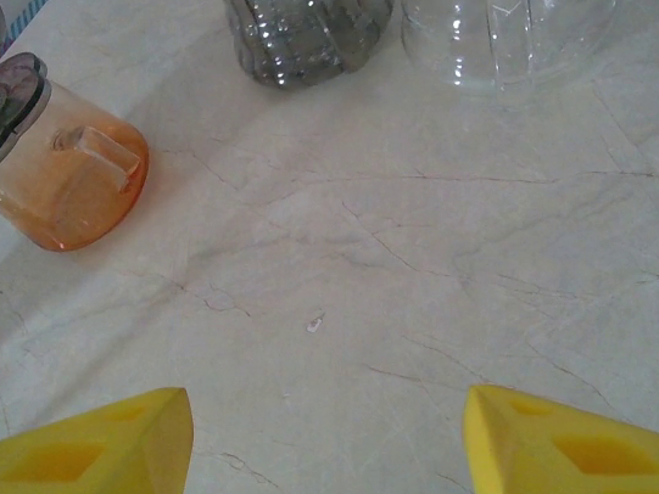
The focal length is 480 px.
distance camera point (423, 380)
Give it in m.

0.20 metres

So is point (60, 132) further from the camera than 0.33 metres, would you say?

no

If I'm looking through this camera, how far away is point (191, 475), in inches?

9 inches

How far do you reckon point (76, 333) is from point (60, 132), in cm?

12 centimetres

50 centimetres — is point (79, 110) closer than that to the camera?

yes

